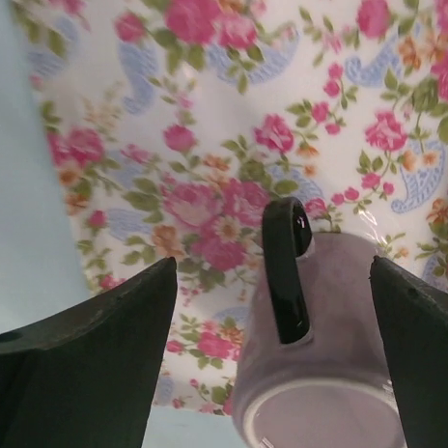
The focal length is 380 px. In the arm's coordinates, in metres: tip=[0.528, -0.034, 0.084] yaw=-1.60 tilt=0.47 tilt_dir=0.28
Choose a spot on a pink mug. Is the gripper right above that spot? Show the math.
Pink mug: at (312, 387)
Spot straight below the gripper: (273, 264)
Offset right in the picture ≈ 0.018 m
Offset up in the picture ≈ -0.038 m
Picture right, in the arm's axes = (cos(yaw), sin(yaw)) = (cos(-1.60), sin(-1.60)) = (-0.029, -1.000)
Picture up, in the arm's axes = (-sin(yaw), cos(yaw)) = (1.000, -0.029)
Move = offset right * picture right + offset up * picture up = 0.018 * (-0.029, -1.000) + (-0.038) * (1.000, -0.029) = (-0.039, -0.017) m
Goal = tip + move = (0.528, -0.034) + (-0.039, -0.017) = (0.489, -0.051) m
Distance to move = sqrt((-0.039)^2 + (-0.017)^2) = 0.043 m
Lined up (within 0.02 m)? 0.043 >= 0.02, so no
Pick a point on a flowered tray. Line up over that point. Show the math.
Flowered tray: at (196, 104)
Spot straight below the gripper: (273, 264)
Offset right in the picture ≈ -0.047 m
Offset up in the picture ≈ 0.053 m
Picture right, in the arm's axes = (cos(yaw), sin(yaw)) = (cos(-1.60), sin(-1.60)) = (-0.029, -1.000)
Picture up, in the arm's axes = (-sin(yaw), cos(yaw)) = (1.000, -0.029)
Move = offset right * picture right + offset up * picture up = -0.047 * (-0.029, -1.000) + 0.053 * (1.000, -0.029) = (0.054, 0.045) m
Goal = tip + move = (0.528, -0.034) + (0.054, 0.045) = (0.582, 0.011) m
Distance to move = sqrt(0.054^2 + 0.045^2) = 0.070 m
Lined up before moving (within 0.02 m)? 0.070 >= 0.02, so no
